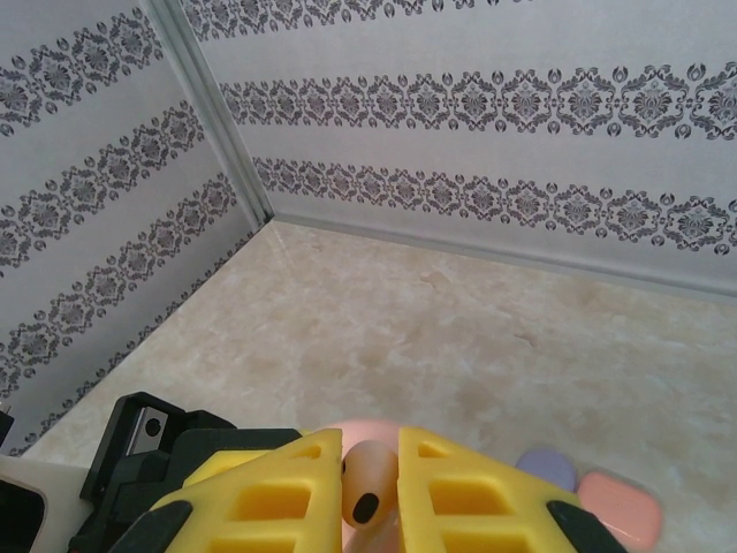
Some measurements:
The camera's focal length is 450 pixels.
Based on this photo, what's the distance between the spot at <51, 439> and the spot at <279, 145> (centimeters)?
Approximately 53.3 cm
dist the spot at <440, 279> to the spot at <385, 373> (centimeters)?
Approximately 16.4 cm
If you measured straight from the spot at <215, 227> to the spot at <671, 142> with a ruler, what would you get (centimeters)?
Approximately 69.7 cm
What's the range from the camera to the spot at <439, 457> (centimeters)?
Approximately 7.7 cm
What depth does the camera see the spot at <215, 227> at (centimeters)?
Approximately 82.8 cm
